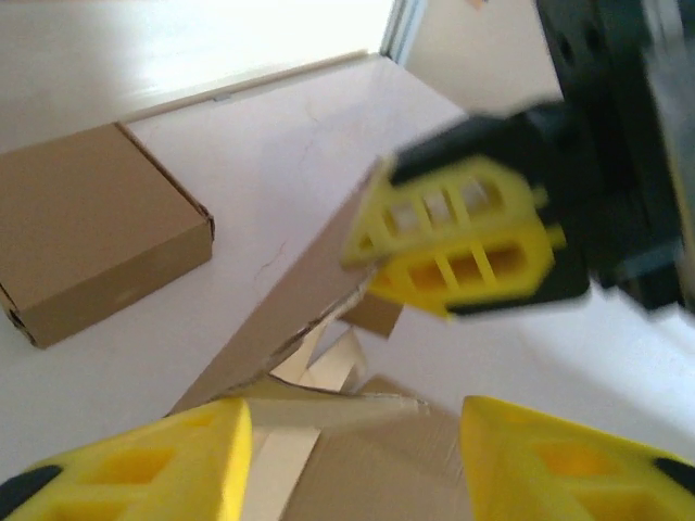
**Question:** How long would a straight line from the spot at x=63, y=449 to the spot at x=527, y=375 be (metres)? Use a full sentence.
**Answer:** The distance separating the spot at x=63, y=449 and the spot at x=527, y=375 is roughly 0.376 m.

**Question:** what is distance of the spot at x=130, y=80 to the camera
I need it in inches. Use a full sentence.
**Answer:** The range from the camera to the spot at x=130, y=80 is 18.8 in.

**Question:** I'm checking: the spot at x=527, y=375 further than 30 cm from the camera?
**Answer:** Yes.

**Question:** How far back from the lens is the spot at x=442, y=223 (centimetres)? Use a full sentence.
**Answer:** The distance from the camera to the spot at x=442, y=223 is 11.9 cm.

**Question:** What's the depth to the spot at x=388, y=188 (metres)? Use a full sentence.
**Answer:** From where the picture was taken, the spot at x=388, y=188 is about 0.119 m away.

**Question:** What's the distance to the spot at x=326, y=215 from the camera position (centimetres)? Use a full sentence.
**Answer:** From the lens, the spot at x=326, y=215 is about 46.6 cm away.

